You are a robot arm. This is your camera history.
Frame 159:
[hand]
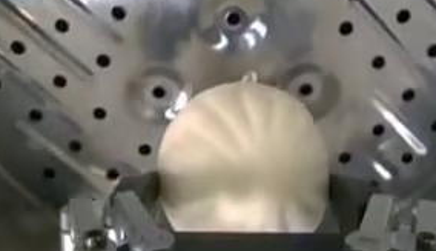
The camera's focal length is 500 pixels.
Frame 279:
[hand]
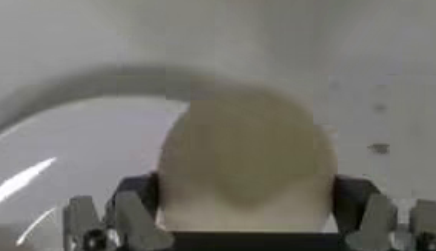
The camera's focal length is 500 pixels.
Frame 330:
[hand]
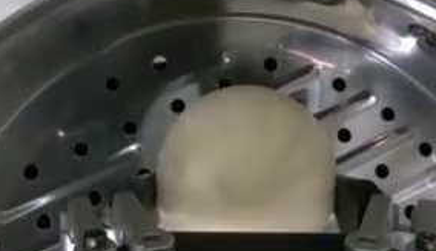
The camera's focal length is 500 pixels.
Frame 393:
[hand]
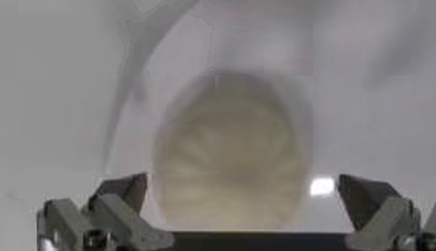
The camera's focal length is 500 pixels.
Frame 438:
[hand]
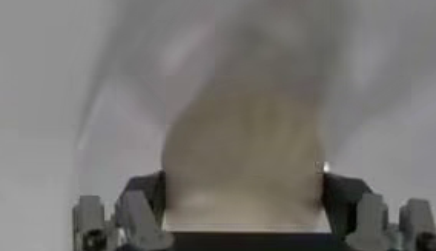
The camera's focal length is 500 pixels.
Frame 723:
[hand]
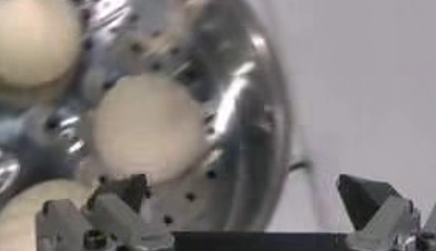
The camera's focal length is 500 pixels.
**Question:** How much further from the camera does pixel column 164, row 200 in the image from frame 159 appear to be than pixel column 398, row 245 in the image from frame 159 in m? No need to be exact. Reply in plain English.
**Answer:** by 0.08 m

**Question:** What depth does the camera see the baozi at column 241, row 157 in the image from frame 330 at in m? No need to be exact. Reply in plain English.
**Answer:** That's 0.23 m.

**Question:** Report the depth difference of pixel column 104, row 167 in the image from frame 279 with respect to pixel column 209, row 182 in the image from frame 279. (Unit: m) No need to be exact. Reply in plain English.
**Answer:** 0.15 m, approximately.

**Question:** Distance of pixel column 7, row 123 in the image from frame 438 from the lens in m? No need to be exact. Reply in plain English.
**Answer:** The camera is 0.27 m from pixel column 7, row 123 in the image from frame 438.

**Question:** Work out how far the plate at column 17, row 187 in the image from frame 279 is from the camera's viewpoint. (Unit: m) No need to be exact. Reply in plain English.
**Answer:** Approximately 0.37 m.

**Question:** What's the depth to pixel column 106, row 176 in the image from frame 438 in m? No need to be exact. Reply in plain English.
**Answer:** The depth is 0.26 m.

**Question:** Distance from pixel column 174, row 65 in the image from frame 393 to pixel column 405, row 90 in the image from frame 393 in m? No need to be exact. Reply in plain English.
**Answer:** About 0.13 m.

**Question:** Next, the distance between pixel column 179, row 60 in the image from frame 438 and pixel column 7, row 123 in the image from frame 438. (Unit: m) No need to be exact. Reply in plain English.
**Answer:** approx 0.10 m

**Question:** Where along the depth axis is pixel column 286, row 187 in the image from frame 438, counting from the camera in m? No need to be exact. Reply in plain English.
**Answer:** Close to 0.23 m.

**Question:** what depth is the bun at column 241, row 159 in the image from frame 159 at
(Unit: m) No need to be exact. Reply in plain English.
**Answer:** Roughly 0.23 m from the viewpoint.

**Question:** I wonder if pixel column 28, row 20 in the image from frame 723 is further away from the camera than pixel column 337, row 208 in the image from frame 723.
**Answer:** no

